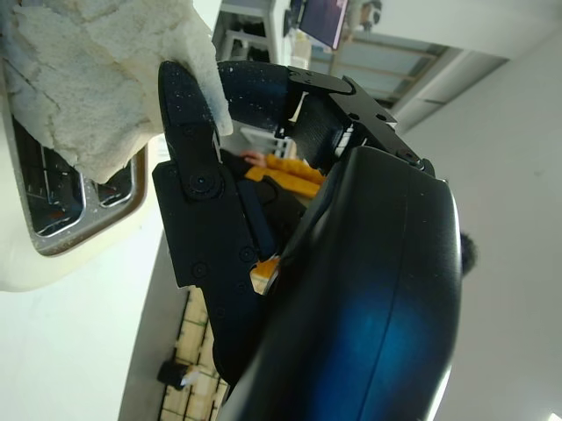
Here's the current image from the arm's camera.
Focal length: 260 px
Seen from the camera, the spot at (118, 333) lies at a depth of 51.9 centimetres.
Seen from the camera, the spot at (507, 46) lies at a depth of 269.6 centimetres.
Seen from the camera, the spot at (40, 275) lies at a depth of 13.1 centimetres.
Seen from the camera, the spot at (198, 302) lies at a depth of 330.9 centimetres.
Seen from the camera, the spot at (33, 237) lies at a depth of 12.5 centimetres.
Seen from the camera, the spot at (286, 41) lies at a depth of 127.1 centimetres.
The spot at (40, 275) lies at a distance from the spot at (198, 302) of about 347.8 centimetres.
